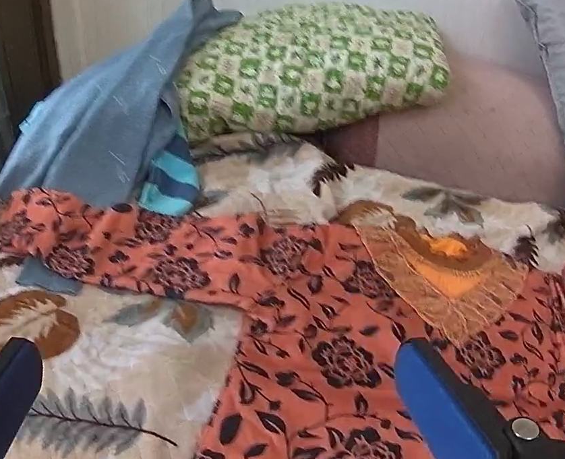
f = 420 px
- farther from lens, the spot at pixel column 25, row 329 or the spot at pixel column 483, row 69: the spot at pixel column 483, row 69
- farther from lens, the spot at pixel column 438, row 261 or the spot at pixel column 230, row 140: the spot at pixel column 230, row 140
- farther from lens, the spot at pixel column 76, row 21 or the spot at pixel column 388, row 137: the spot at pixel column 76, row 21
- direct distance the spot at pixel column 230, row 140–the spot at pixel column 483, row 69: 23.8 inches
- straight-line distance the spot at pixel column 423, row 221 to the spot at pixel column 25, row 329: 24.0 inches
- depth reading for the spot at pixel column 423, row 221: 26.4 inches
